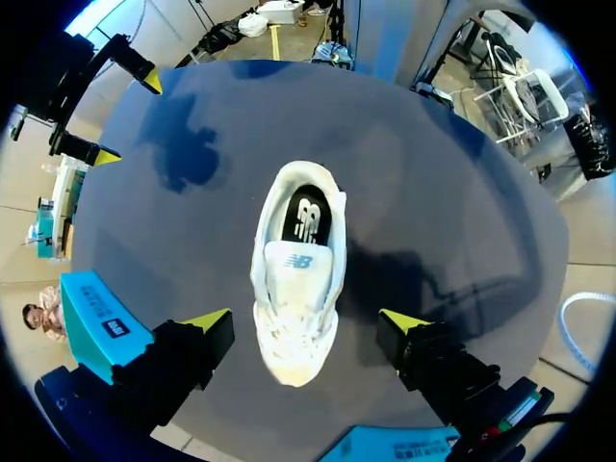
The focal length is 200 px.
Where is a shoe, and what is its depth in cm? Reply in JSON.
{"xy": [294, 290], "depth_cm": 19.0}
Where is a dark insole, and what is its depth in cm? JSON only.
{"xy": [308, 219], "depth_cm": 24.1}
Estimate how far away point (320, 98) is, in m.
0.297
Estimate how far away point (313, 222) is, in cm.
24.1
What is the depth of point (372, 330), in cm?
26.9
